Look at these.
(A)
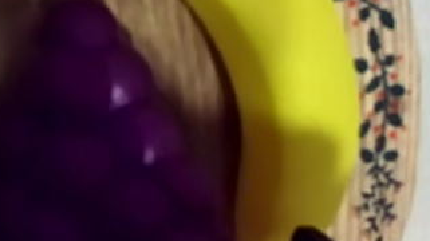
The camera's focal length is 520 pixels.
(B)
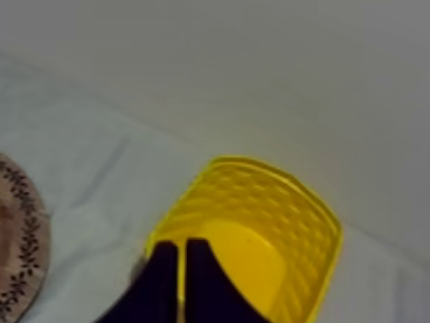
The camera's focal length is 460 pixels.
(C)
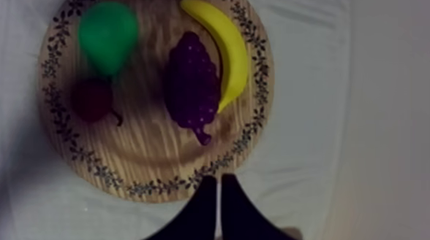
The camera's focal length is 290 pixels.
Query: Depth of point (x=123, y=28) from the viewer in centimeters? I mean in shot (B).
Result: Somewhere near 60.3 cm.
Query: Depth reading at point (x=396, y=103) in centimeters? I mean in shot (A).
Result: 17.9 cm.
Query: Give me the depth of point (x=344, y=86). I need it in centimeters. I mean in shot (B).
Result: Point (x=344, y=86) sits about 55.1 cm away.
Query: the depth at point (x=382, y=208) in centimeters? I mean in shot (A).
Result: About 18.8 cm from the camera.
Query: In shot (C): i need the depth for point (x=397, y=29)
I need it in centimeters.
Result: It's roughly 39.0 cm from the lens.
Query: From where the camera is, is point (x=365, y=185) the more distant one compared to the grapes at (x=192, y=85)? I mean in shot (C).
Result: yes
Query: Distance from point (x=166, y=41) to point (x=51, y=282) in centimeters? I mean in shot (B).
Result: 34.1 cm
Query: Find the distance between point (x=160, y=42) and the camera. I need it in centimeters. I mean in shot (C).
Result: About 33.1 cm.
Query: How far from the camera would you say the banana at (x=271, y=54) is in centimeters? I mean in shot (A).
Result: Somewhere near 12.2 cm.
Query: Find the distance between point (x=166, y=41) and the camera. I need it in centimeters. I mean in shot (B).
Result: 59.5 cm from the camera.
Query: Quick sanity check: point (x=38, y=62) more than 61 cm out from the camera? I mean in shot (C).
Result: no
